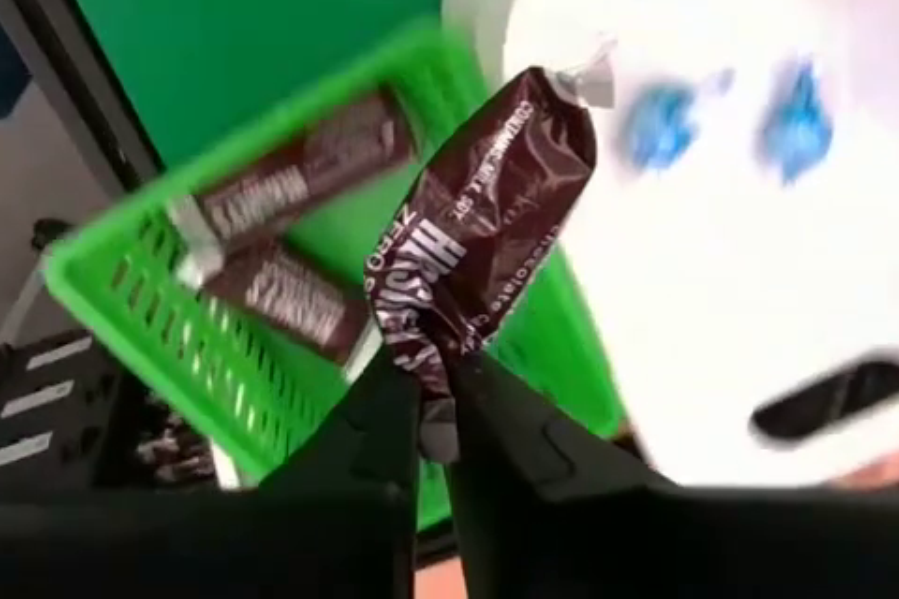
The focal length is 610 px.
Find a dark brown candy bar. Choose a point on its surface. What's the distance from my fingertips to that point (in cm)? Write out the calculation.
Where the fingertips would meet: pixel (434, 366), depth ≈ 10.9 cm
Dark brown candy bar: pixel (501, 189), depth ≈ 8.9 cm
Ahead = object depth - fingertip depth = 8.9 - 10.9 = -2.0 cm
Right of the fingertips ≈ 0.8 cm
Down from the fingertips ≈ -2.9 cm
Distance = √(ahead² + right² + down²) = √((-2.0)² + 0.8² + (-2.9)²) = 3.6 cm
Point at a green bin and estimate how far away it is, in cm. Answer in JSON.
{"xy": [137, 302], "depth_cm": 16.5}
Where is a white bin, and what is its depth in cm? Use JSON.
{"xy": [753, 150], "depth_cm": 21.7}
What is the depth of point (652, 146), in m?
0.190
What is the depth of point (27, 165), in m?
1.009
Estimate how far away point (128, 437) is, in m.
0.331
